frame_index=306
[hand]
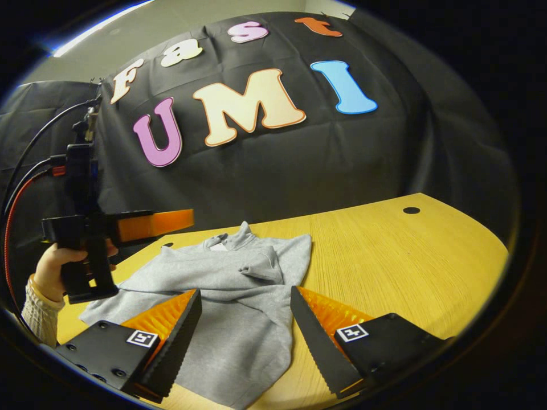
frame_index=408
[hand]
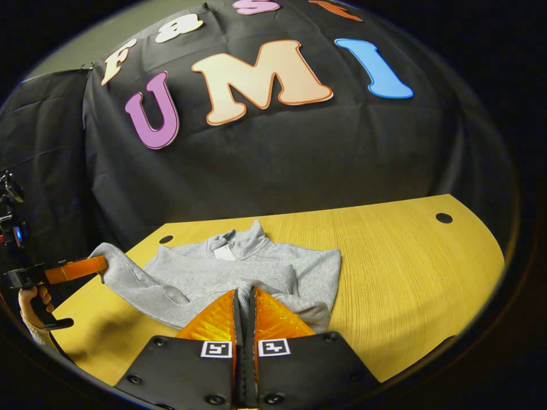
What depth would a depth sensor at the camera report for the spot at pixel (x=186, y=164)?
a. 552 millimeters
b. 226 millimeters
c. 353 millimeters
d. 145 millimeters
a
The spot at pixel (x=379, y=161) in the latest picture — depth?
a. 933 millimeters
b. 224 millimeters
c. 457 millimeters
c
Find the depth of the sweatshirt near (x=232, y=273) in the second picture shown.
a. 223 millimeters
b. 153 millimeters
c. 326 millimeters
c
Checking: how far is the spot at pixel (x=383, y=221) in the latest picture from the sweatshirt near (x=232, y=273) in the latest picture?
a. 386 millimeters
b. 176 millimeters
a
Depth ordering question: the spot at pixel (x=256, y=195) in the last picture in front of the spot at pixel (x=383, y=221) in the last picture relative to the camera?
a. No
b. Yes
a
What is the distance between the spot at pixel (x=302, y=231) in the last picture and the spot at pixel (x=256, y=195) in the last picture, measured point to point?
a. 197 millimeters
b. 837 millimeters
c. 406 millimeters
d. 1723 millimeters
a
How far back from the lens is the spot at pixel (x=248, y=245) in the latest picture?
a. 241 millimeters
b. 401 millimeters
b
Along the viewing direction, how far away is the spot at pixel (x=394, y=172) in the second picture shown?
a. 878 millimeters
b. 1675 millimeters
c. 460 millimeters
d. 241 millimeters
c
